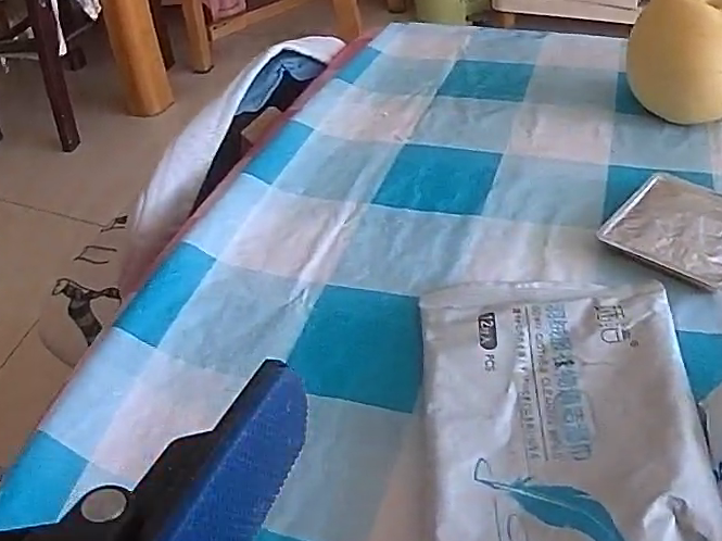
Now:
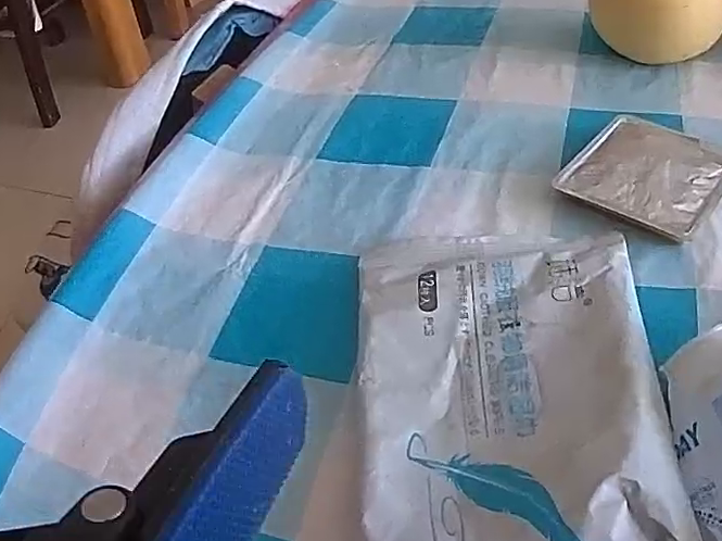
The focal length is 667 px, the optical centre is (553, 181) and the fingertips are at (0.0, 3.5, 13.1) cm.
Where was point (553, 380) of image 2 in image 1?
[605, 412]
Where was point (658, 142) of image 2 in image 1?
[692, 199]
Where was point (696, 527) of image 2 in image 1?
out of view
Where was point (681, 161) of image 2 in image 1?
[713, 217]
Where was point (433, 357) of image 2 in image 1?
[495, 391]
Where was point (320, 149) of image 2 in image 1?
[374, 194]
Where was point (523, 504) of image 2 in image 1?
[583, 520]
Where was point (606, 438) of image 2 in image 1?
[656, 463]
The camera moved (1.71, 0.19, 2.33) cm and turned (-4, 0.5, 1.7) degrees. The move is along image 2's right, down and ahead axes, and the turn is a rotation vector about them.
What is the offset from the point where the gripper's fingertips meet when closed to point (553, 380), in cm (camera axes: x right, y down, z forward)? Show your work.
Same point in image 1: (605, 412)
Lens distortion: small
Without the rotation = (605, 412) rotated by (4, -0.5, -1.7) degrees = (604, 359)
Disparity in x = 604 - 553 = 51 px
Pixels from centre = 604 - 553 = 51 px
Depth = (focal length × move right - pixels from centre × move ahead) / disparity = (667 × 1.71 - 51 × 2.33) / 51 = (1140.57 - 118.83) / 51 = 1021.74 / 51 = 20.0 cm
Right of the camera ≈ 0.0 cm
Down from the camera ≈ 6.2 cm
From the fingertips = (right, down, depth) - fingertips = (0.0, 6.2, 20.0) - (0.0, 3.5, 13.1) = (0.0, 2.7, 6.9) cm
Between the fingers? no
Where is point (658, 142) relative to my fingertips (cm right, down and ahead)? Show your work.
Same point in image 1: (692, 199)
Lens distortion: small
Without the rotation = (692, 199) rotated by (4, -0.5, -1.7) degrees = (686, 148)
Disparity in x = 686 - 658 = 28 px
Pixels from centre = 686 - 553 = 133 px
Depth = (focal length × move right - pixels from centre × move ahead) / disparity = (667 × 1.71 - 133 × 2.33) / 28 = (1140.57 - 309.89) / 28 = 830.68 / 28 = 29.7 cm
Right of the camera = (x - centre x) × depth / focal length = (658 - 553) × 29.7 / 667 = 4.7 cm
Down from the camera = (y - centre y) × depth / focal length = (142 - 181) × 29.7 / 667 = -1.7 cm
From the fingertips = (right, down, depth) - fingertips = (4.7, -1.7, 29.7) - (0.0, 3.5, 13.1) = (4.7, -5.2, 16.6) cm
Between the fingers? no
